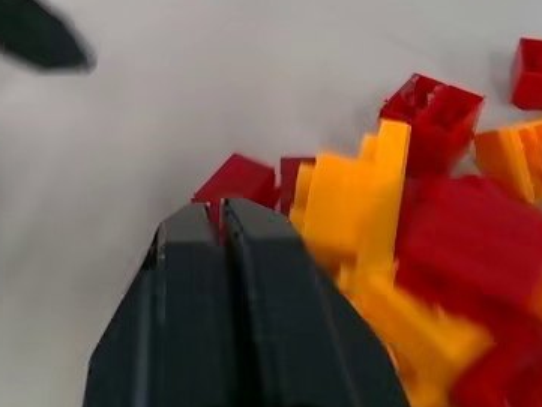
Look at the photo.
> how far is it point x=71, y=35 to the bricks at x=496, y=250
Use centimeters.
~15.2cm
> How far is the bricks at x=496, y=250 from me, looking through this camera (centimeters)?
It's roughly 16.5cm from the lens.
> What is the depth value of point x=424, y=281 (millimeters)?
Its depth is about 164mm.
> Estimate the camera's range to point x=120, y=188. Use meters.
Roughly 0.239m from the viewpoint.
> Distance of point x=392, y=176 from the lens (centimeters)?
It's about 18.8cm away.
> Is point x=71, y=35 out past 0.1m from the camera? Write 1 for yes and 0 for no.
1
